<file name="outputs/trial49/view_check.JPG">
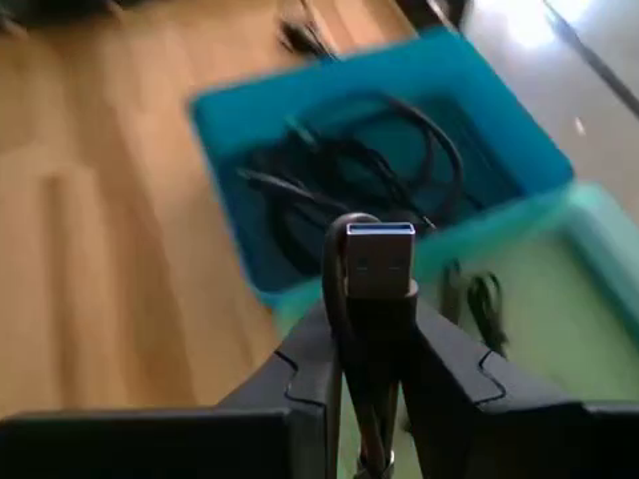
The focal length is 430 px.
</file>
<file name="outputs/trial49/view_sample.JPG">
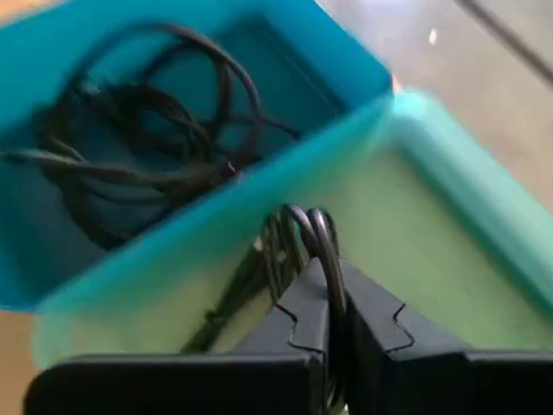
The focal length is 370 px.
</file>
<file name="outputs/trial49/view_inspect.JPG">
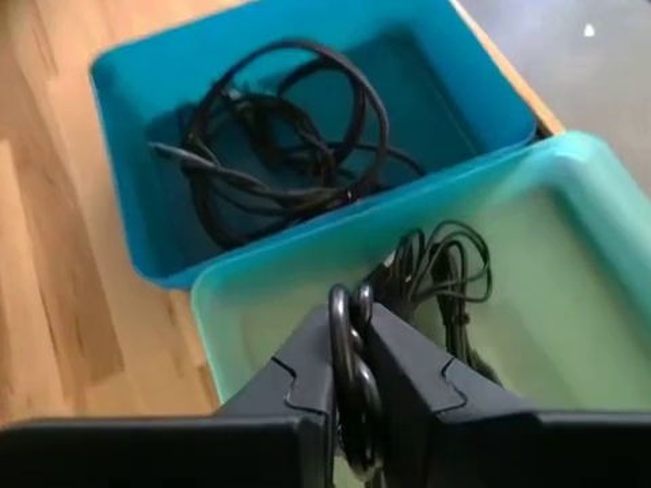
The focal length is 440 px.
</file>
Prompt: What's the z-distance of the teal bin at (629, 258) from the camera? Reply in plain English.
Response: Estimated at 271 mm.

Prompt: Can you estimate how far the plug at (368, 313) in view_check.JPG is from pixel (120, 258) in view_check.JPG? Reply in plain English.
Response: 313 mm

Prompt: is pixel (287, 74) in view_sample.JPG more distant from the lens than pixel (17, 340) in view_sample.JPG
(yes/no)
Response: Yes

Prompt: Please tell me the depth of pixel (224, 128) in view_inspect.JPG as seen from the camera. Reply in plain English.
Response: Approximately 355 mm.

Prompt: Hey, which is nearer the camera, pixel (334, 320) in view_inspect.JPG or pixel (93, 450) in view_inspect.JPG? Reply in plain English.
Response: I'd say pixel (93, 450) in view_inspect.JPG.

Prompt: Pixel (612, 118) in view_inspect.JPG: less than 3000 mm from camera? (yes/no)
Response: Yes

